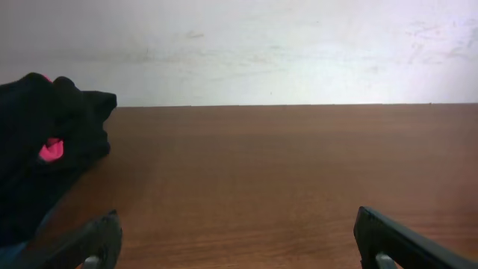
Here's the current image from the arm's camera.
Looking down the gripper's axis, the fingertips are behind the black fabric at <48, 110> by 0.18 meters.
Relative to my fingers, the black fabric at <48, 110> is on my left.
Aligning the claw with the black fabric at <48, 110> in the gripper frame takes 0.22 meters to the left and 0.02 meters down.
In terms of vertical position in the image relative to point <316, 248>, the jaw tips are further up.
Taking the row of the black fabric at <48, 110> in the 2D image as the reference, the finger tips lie below it.
